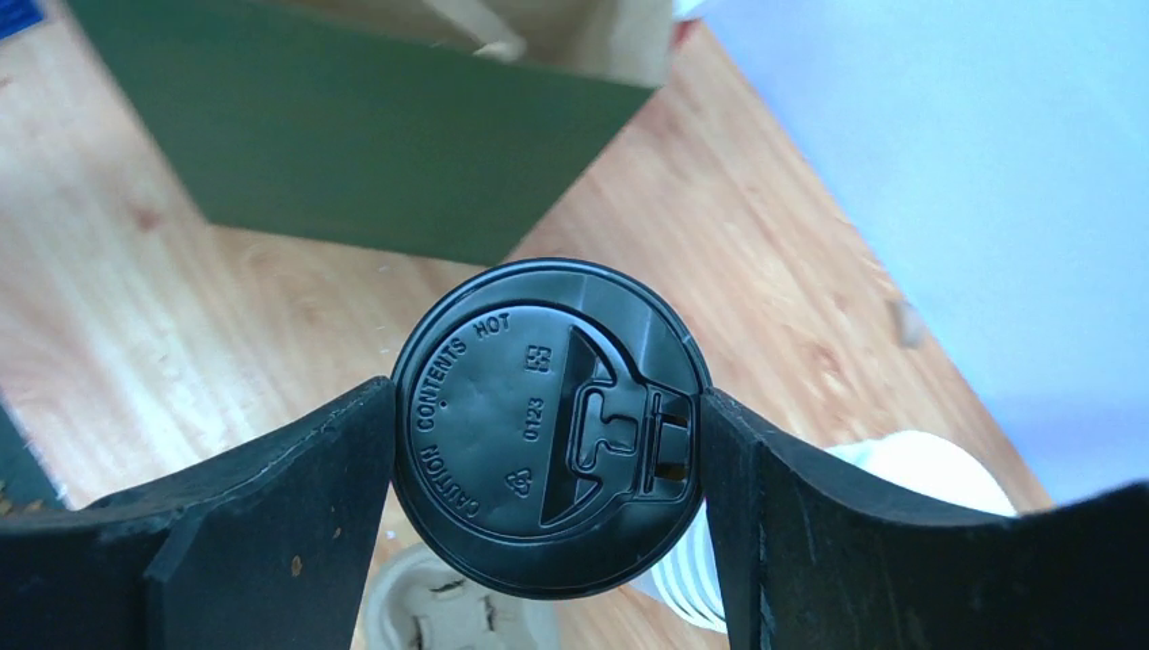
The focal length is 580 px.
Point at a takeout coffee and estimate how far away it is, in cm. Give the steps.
Position in the image: (549, 428)
Edge pixels: (552, 260), (552, 599)
Apparent size = 599 − 260 = 339 px
True size ≈ 8.2 cm
Depth = focal length × true size / apparent size = 580 × 8.2 / 339 = 14.0 cm
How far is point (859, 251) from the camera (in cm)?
64.0
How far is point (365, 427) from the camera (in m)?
0.12
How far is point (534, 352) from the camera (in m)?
0.14
